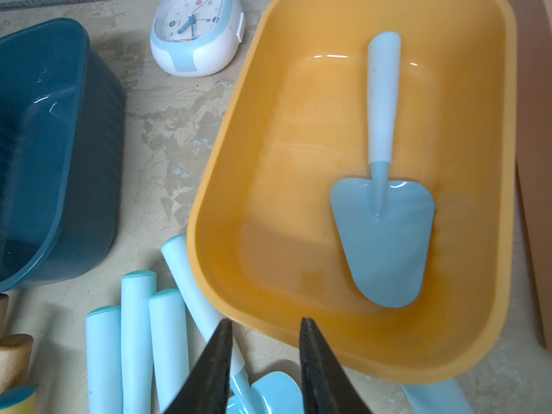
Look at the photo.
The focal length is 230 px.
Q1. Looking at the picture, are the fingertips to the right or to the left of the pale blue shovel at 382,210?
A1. Left

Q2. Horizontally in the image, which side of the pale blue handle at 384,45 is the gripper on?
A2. Left

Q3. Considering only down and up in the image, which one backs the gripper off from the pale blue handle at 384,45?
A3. Down

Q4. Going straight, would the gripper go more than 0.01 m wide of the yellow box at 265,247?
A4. Yes

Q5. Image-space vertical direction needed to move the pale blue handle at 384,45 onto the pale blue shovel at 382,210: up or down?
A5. Down

